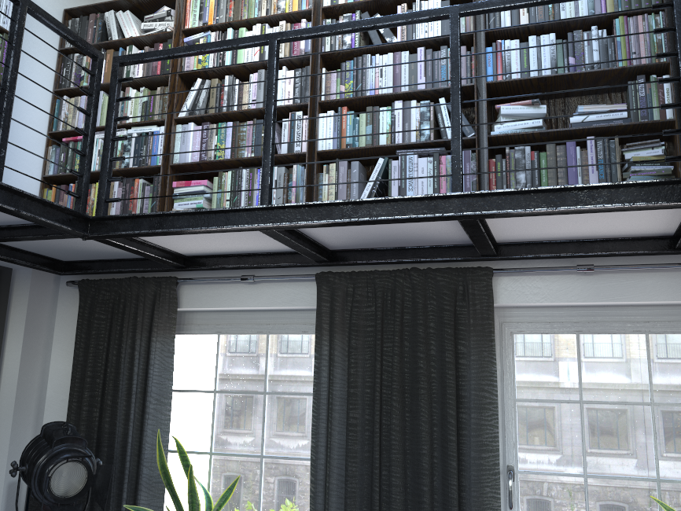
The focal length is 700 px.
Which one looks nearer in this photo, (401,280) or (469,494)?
(469,494)

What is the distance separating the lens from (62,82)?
4399mm

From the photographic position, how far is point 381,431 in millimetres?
3508

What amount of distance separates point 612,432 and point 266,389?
5.97 feet

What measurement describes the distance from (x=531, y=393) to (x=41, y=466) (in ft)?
7.74

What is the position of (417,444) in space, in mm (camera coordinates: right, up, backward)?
(373, -910, -3402)

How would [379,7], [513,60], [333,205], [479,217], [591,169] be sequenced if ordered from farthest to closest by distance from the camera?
[379,7]
[513,60]
[591,169]
[333,205]
[479,217]

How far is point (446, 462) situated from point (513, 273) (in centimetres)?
97

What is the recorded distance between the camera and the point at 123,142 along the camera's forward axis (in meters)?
4.16

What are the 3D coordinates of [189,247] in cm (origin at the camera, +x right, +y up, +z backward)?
(-83, 5, -382)

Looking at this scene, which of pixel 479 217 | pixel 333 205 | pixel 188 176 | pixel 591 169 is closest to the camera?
pixel 479 217

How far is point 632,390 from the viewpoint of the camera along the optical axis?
11.2 ft

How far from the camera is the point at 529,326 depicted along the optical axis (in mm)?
3580

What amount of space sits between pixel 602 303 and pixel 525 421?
2.29 feet

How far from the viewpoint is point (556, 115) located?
362cm

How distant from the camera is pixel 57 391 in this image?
14.0 ft

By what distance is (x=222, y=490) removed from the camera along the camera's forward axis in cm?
396

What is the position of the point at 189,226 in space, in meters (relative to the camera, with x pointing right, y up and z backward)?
(-0.67, 0.13, -3.11)

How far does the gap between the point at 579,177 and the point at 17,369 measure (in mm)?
3277

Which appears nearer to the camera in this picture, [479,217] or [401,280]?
[479,217]

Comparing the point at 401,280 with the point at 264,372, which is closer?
the point at 401,280

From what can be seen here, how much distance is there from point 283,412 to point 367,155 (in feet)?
4.93

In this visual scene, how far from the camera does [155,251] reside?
3.81 metres
